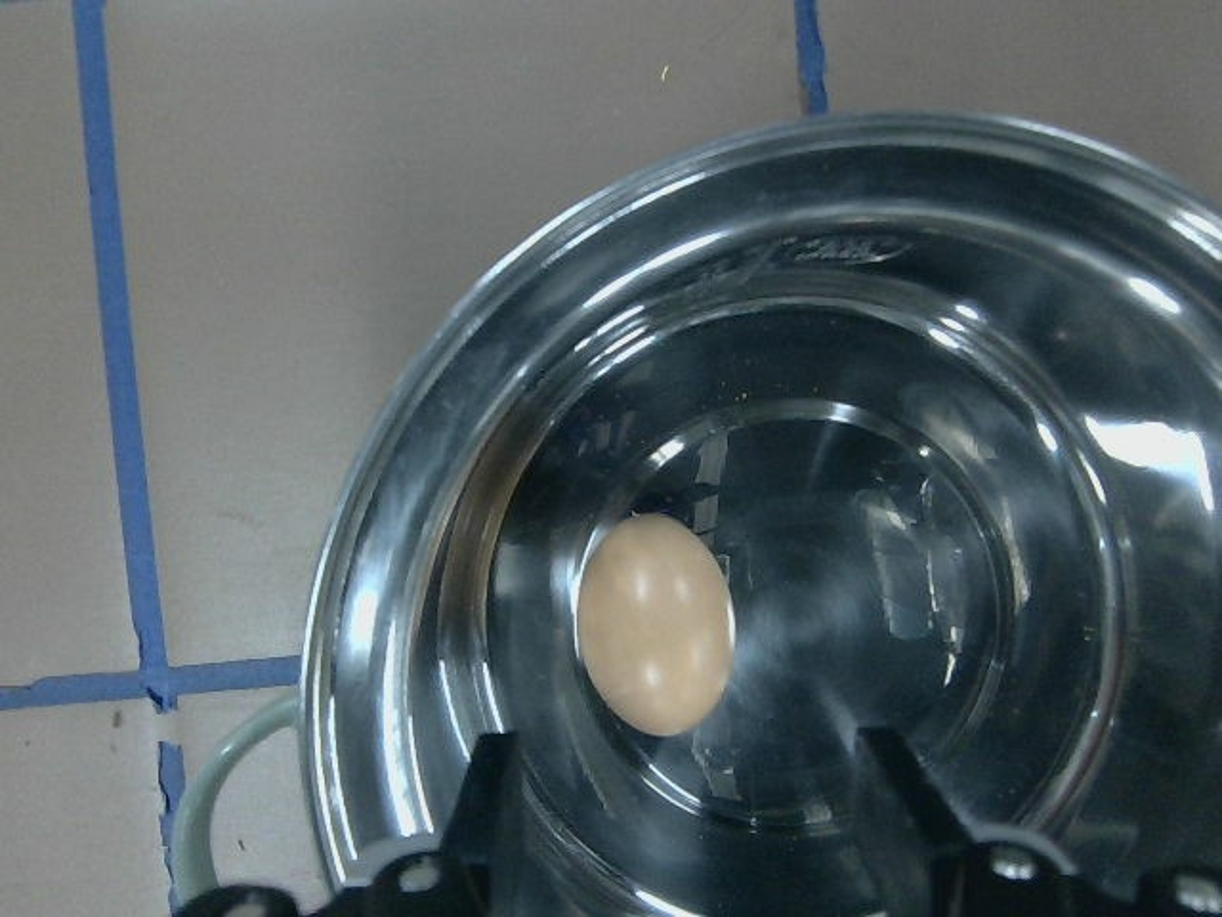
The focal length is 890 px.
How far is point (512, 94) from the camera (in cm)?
30.3
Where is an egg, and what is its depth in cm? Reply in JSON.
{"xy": [655, 612], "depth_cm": 24.6}
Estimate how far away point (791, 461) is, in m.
0.270
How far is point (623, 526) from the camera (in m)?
0.261
